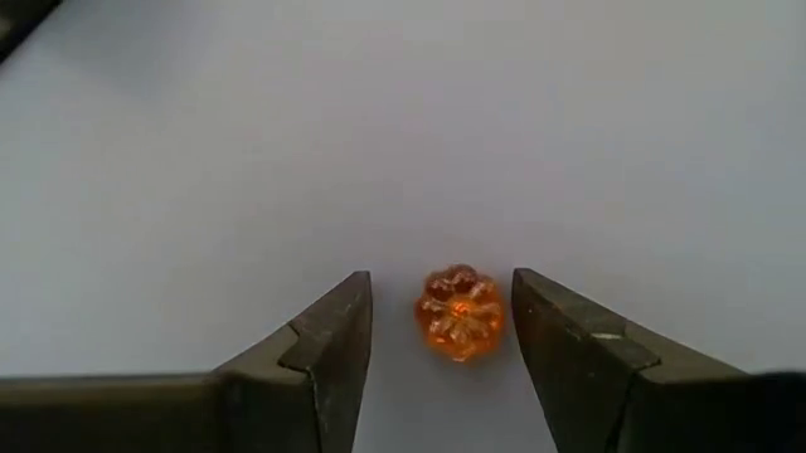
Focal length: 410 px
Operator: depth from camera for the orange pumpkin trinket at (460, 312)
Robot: 4.0 inches
